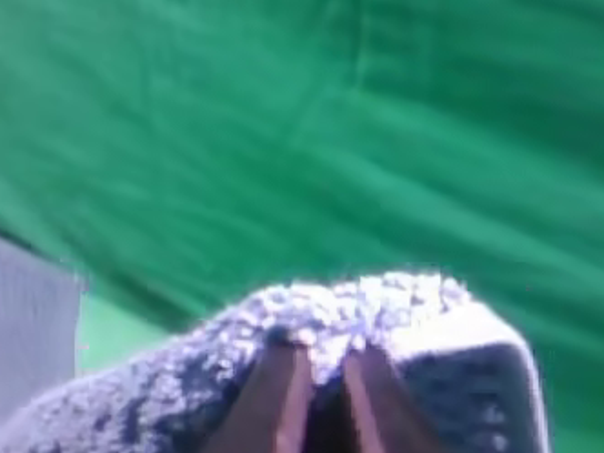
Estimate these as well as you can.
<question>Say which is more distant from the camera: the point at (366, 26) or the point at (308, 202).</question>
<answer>Farther: the point at (308, 202)</answer>
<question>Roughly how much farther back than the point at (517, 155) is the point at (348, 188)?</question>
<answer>That's about 7.2 cm.</answer>
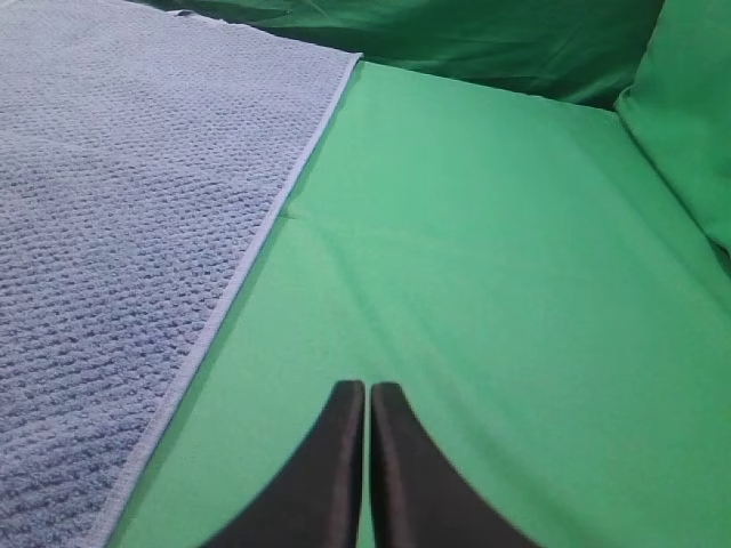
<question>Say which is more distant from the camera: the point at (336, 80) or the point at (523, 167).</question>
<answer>Farther: the point at (336, 80)</answer>
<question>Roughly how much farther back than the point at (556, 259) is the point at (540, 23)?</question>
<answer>That's about 24.2 cm.</answer>
